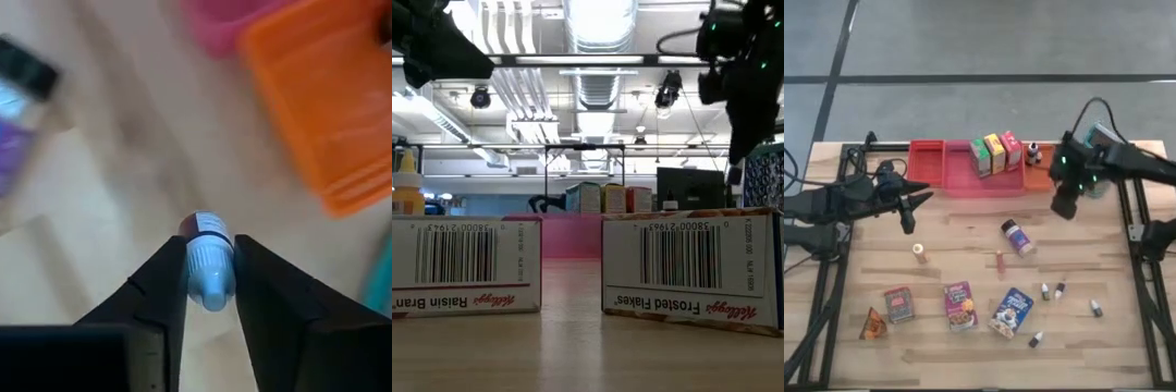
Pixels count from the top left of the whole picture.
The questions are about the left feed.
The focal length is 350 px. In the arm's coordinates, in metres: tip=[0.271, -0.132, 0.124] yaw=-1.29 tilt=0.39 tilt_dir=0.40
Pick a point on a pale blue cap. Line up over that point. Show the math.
Pale blue cap: pixel (208, 261)
Spot straight below the gripper: (216, 255)
Gap right in the image ≈ -0.002 m
Gap up in the image ≈ 0.000 m
Image right, in the arm's axes = (cos(yaw), sin(yaw)) = (cos(-1.29), sin(-1.29)) = (0.277, -0.961)
Image up, in the arm's axes = (-sin(yaw), cos(yaw)) = (0.961, 0.277)
Move = gap right × image right + gap up × image up = -0.002 × (0.277, -0.961) + 0.000 × (0.961, 0.277) = (-0.001, 0.002) m
Goal = tip + move = (0.271, -0.132) + (-0.001, 0.002) = (0.270, -0.130) m
Distance to move = √((-0.001)² + 0.002²) = 0.002 m
Lined up before moving (within 0.02 m)? 0.002 < 0.02, so yes
